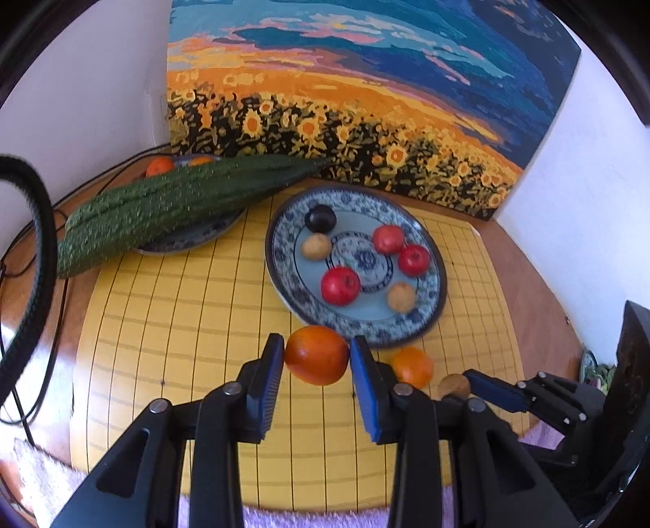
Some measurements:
### Please report the distance between the lens and the sunflower painting at (366,102). Measure in m.
About 0.210 m.

### Find the distance between the long green bitter gourd at (171,207) and the camera. Measure in m.
About 0.162 m.

### Which is farther away in this picture, the spot at (290,460) or the blue-patterned plate at (423,325)?
The blue-patterned plate at (423,325).

### Which lies at the greater depth: the orange fruit at (316,355) or the spot at (359,267)?
The spot at (359,267).

### In this picture, how far from the camera is the spot at (447,350), in m?
About 0.203 m.

### How far away from the viewer does the spot at (282,414) sit, in m?
About 0.153 m.

